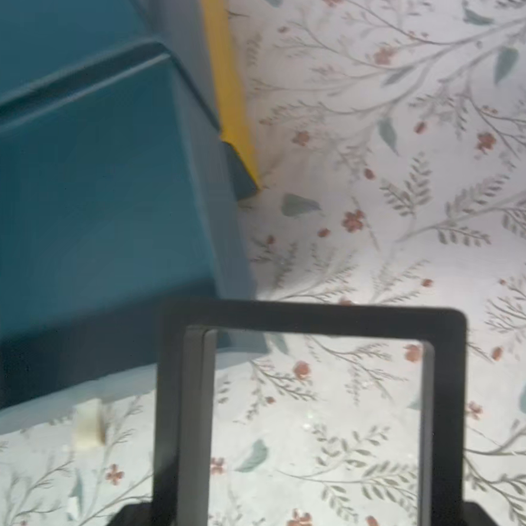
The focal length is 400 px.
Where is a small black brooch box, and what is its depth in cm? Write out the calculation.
Position in the image: (313, 324)
Edges: (153, 474), (463, 488)
Apparent size = sqrt((463 - 153)^2 + (488 - 474)^2) = 310 px
Actual size ≈ 6.9 cm
Depth = focal length * actual size / apparent size = 400 * 6.9 / 310 = 8.9 cm
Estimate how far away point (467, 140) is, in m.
0.292
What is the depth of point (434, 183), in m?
0.291
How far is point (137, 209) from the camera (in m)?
0.245
